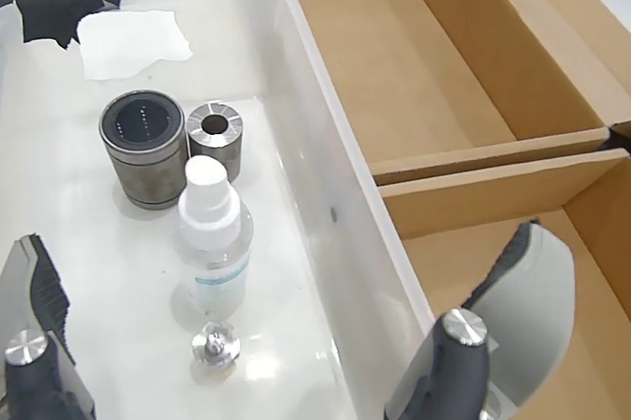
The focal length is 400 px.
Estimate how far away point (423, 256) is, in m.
0.285
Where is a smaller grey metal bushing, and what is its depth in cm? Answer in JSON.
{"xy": [215, 138], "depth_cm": 26.4}
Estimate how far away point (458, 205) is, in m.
0.260
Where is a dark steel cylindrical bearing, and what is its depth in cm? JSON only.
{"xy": [140, 148], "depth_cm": 23.4}
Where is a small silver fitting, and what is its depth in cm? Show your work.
Position in the image: (215, 346)
Opposite edges: (206, 364), (228, 324)
Apparent size = √((228 - 206)² + (364 - 324)²) = 46 px
Real size ≈ 2.7 cm
Depth = focal length · real size / apparent size = 400 · 2.7 / 46 = 23.5 cm
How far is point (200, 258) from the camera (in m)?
0.189
